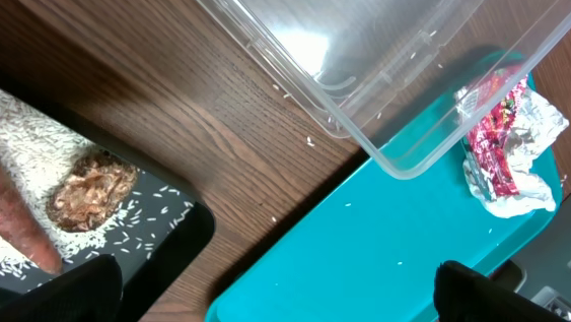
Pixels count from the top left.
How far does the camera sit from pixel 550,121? Approx. 0.334 m.
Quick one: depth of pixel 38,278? Approx. 0.252 m.
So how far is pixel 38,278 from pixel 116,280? Approx. 0.222 m.
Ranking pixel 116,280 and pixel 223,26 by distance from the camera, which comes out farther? Pixel 223,26.
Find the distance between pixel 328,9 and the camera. Approx. 0.244 m.
